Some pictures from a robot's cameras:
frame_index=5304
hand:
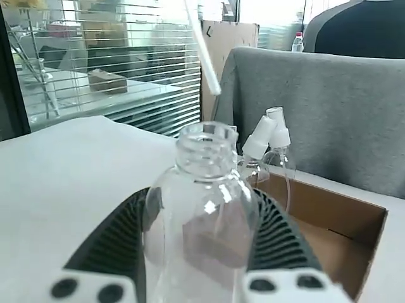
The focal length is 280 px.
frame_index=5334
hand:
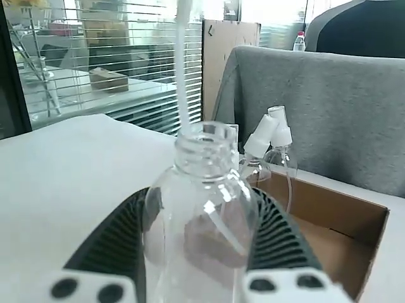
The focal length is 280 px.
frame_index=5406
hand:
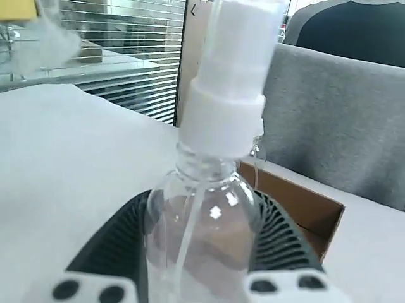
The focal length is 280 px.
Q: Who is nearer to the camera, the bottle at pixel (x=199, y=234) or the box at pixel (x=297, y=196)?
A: the bottle
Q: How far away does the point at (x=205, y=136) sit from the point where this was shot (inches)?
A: 3.4 in
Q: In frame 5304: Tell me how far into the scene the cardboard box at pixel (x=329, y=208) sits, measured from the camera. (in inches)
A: 13.2 in
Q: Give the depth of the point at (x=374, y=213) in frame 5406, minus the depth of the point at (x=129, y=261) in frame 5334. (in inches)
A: 12.9 in
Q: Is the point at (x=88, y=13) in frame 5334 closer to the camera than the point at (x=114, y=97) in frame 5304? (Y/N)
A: Y
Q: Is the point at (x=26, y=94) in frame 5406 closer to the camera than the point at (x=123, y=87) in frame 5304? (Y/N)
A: Y
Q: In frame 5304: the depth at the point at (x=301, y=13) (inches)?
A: 69.3 in
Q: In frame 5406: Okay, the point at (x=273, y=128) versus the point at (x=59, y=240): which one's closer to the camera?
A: the point at (x=59, y=240)
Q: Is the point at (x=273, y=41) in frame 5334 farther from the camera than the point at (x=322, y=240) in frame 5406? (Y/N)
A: Y
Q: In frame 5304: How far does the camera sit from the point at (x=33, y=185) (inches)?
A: 17.0 in
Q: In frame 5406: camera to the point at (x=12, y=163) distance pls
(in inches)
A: 15.6 in
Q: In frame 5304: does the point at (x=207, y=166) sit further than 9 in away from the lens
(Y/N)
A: N
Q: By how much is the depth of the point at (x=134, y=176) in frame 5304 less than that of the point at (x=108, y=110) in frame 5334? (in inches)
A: 16.4 in
